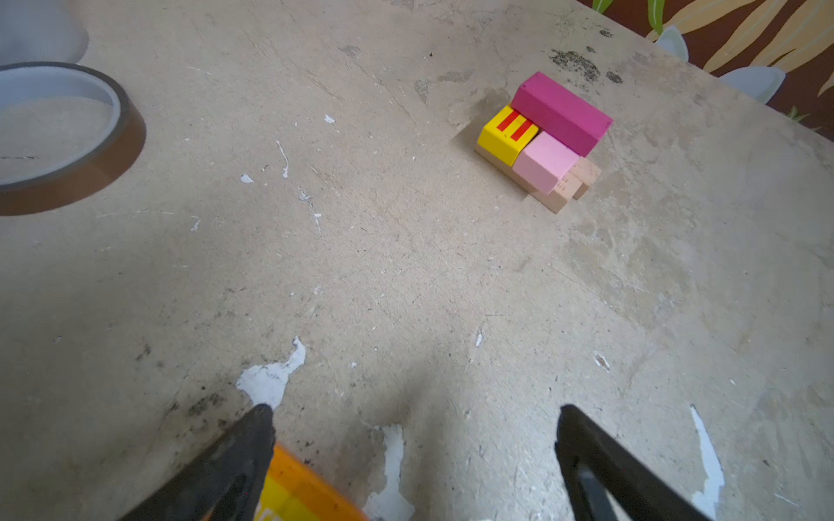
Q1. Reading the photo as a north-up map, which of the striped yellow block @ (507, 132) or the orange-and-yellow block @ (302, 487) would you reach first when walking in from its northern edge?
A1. The striped yellow block.

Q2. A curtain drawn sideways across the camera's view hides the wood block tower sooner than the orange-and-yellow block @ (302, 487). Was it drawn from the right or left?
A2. Right.

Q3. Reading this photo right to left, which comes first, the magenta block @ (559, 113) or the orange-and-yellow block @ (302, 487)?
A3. The magenta block.

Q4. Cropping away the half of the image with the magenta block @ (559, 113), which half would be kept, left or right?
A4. Left.

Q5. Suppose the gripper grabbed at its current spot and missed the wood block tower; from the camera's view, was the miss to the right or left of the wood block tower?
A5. Left.

